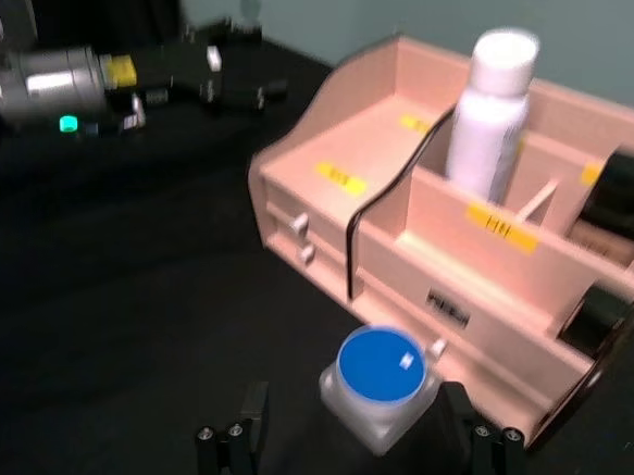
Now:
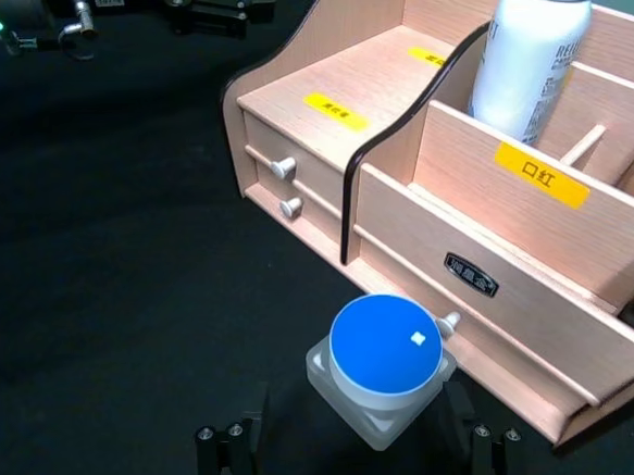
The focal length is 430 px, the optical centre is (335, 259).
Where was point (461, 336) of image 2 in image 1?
[448, 357]
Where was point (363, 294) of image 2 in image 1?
[364, 324]
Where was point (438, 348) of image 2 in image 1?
[423, 367]
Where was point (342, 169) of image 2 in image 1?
[344, 225]
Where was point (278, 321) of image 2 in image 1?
[297, 350]
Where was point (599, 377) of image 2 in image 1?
[551, 387]
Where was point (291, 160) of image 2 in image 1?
[305, 216]
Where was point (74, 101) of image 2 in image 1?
[119, 167]
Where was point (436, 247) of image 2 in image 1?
[421, 286]
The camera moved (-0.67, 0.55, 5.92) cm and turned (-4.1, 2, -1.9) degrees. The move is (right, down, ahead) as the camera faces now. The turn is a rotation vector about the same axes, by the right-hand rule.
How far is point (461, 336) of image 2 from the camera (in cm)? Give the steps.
Match in image 1: (448, 357)
Lens distortion: small
Corrected for the turn = (448, 357) rotated by (4.1, -2, 1.9) degrees = (428, 328)
Parallax in x = 428 - 461 = -33 px
Pixels from centre = 428 - 335 = 93 px
Depth = (focal length × move right - pixels from centre × move ahead) / parallax = (430 × (-0.67) - 93 × 5.92) / (-33) = (-288.1 - 550.56) / (-33) = -838.66 / (-33) = 25.4 cm
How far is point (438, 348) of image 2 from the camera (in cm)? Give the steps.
Match in image 1: (423, 367)
Lens distortion: small
Corrected for the turn = (423, 367) rotated by (4.1, -2, 1.9) degrees = (403, 337)
Parallax in x = 403 - 438 = -35 px
Pixels from centre = 403 - 335 = 68 px
Depth = (focal length × move right - pixels from centre × move ahead) / parallax = (430 × (-0.67) - 68 × 5.92) / (-35) = (-288.1 - 402.56) / (-35) = -690.66 / (-35) = 19.7 cm
